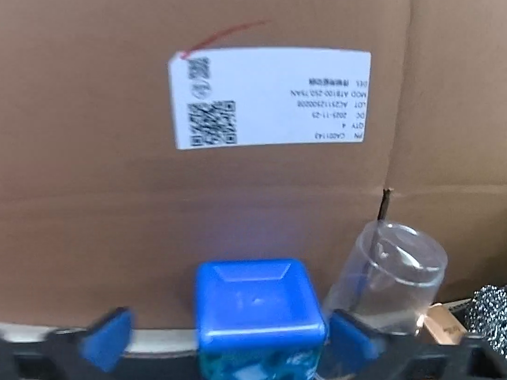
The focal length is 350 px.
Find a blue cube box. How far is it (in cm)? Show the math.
Location: (260, 320)
Opposite edges: (198, 334), (326, 330)
Apparent size = √((326 - 198)² + (334 - 330)²) = 128 px
True size ≈ 5.2 cm
Distance = focal length · true size / apparent size = 350 · 5.2 / 128 = 14.2 cm
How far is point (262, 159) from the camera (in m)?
0.153
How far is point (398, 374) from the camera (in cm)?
7.2
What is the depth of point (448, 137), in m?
0.152
